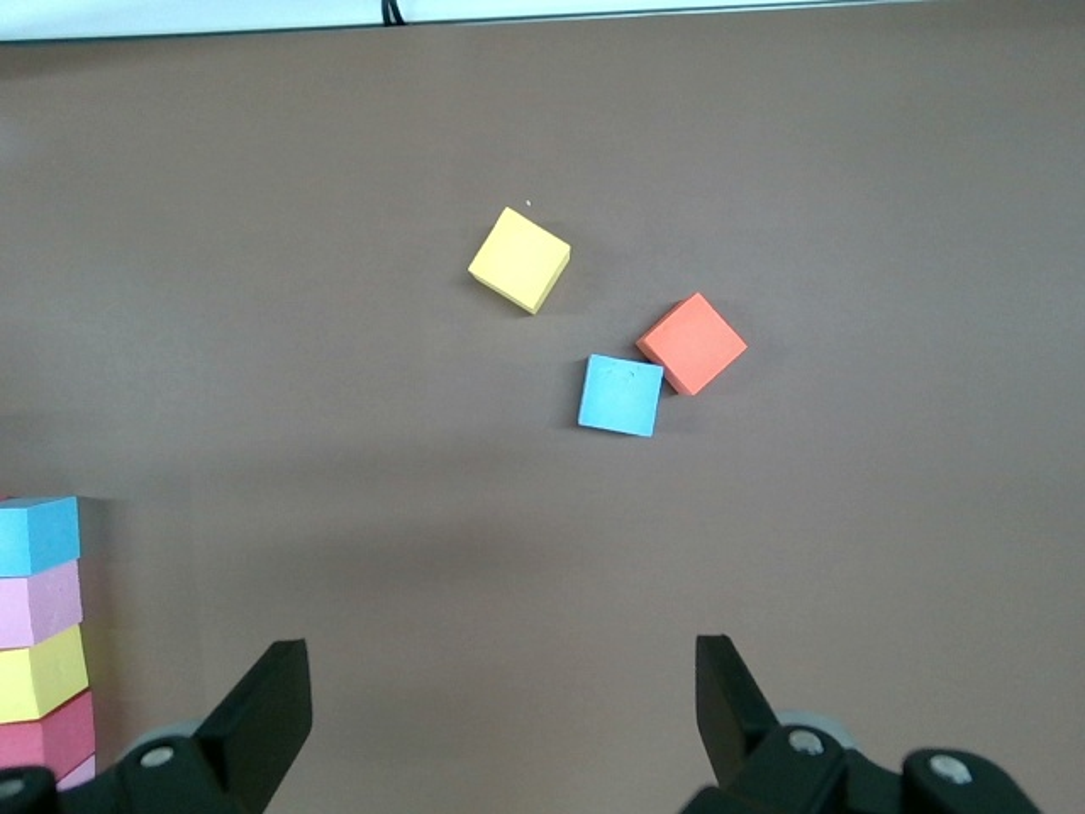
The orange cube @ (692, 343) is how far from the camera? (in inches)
21.0
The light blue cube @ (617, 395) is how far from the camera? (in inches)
21.2
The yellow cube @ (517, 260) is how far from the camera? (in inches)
20.9
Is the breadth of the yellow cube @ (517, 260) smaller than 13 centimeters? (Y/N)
Y.
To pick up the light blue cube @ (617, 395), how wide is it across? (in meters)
0.064
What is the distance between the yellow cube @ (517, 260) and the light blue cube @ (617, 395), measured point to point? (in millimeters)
137
